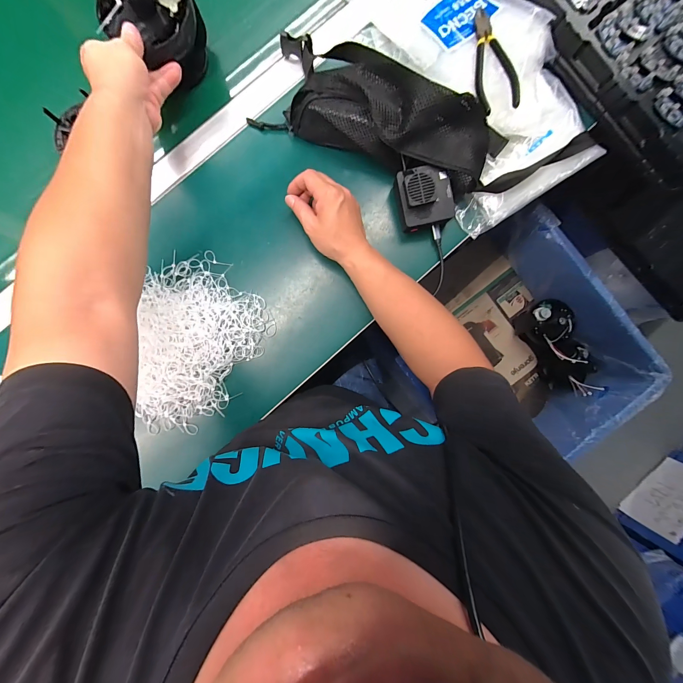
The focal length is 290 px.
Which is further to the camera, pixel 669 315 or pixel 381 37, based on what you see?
pixel 669 315

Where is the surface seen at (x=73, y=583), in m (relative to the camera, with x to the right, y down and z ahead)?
(-0.139, 0.125, 0.151)

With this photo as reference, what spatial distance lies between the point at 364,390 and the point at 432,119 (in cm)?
44.7

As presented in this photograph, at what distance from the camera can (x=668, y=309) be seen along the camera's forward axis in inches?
24.12

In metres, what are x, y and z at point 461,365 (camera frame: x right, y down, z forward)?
(0.150, 0.030, 0.365)

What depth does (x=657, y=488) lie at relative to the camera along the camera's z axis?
105.9 cm

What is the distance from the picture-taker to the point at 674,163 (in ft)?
1.46

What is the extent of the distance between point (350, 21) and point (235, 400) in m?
0.60

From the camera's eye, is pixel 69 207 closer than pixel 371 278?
Yes

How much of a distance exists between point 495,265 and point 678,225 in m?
0.34

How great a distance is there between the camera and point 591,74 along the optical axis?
430mm

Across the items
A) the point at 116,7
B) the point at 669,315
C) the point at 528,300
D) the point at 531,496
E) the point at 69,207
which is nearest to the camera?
the point at 531,496

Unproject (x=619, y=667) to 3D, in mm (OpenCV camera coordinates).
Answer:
(142, 166, 149)

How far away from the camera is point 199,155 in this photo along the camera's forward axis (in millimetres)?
447

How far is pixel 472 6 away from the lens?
406 mm

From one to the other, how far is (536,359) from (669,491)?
2.788 ft

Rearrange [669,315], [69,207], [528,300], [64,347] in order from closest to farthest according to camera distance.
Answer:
[64,347] → [69,207] → [669,315] → [528,300]

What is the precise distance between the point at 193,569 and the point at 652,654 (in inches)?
9.95

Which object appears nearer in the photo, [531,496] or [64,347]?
[531,496]

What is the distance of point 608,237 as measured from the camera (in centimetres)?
68.0

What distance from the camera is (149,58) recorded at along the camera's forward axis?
0.38 meters

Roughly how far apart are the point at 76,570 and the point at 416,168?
1.651ft

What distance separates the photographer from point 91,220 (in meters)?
0.27
